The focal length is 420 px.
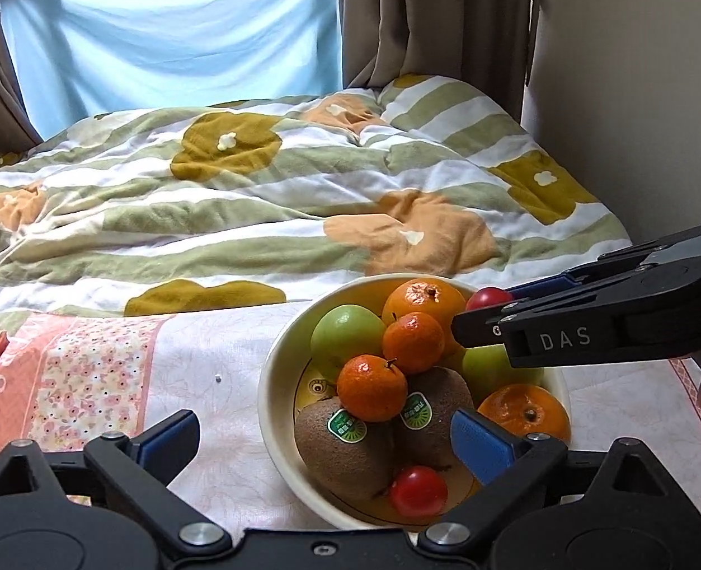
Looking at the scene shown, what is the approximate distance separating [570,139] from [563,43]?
30.2cm

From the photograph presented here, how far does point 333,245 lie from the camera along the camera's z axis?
0.646 m

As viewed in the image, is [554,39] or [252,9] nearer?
[554,39]

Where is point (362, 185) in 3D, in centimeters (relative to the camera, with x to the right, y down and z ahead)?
(2.3, -18.7, 76.8)

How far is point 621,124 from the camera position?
0.850 meters

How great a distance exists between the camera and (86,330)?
33.4cm

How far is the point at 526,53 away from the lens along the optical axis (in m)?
1.129

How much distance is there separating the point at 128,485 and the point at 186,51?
1.474m

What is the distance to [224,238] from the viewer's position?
673 mm

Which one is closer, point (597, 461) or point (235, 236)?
point (597, 461)

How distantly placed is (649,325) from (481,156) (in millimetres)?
925

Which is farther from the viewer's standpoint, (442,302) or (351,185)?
(351,185)

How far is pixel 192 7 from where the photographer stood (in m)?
1.079

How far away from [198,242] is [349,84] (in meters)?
0.816

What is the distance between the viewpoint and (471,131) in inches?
37.65

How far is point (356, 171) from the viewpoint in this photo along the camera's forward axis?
0.776 meters

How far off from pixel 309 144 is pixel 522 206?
17.15 inches

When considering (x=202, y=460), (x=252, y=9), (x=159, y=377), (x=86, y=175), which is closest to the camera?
(x=202, y=460)

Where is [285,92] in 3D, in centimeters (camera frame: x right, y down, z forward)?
(-21.8, -67.6, 133.8)

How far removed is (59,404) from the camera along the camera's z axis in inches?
10.25

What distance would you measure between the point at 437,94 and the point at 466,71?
1.029ft

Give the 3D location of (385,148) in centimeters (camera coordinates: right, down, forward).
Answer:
(7.5, -28.5, 83.9)

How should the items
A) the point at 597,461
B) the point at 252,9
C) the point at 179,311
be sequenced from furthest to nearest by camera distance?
the point at 252,9
the point at 179,311
the point at 597,461
